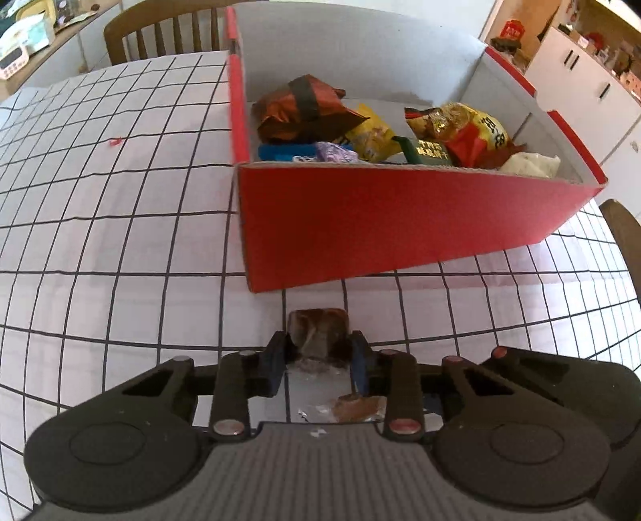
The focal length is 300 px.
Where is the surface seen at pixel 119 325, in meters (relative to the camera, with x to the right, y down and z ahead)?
(-0.124, 0.037, 0.155)

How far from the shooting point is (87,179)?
19.9 cm

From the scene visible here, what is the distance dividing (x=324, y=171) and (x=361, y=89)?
0.247 meters

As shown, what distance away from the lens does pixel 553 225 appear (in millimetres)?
195

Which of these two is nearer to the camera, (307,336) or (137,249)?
(307,336)

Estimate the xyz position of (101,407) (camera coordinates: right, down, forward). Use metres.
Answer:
(-0.054, 0.036, 0.055)

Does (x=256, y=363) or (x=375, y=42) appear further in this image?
(x=375, y=42)

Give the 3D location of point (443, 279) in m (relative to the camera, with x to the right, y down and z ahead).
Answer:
(0.092, 0.009, 0.205)

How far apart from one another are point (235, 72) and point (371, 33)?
0.187 meters

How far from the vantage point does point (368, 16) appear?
20.0 centimetres

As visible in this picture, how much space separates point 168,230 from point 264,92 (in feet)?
0.543

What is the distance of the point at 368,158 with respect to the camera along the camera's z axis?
8.63 inches

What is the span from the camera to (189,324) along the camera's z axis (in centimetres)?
16.5

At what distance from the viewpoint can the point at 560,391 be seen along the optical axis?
84 mm

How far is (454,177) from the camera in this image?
0.337ft

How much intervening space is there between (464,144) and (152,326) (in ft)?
0.877

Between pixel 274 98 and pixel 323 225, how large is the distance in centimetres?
13.1

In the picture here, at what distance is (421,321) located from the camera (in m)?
0.187

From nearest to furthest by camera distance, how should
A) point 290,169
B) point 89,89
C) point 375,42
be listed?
1. point 290,169
2. point 375,42
3. point 89,89

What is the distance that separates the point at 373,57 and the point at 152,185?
23.9 centimetres

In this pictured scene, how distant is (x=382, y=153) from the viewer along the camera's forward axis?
222 millimetres

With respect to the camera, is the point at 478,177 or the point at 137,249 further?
the point at 137,249

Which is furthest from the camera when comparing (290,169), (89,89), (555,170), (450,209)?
(89,89)
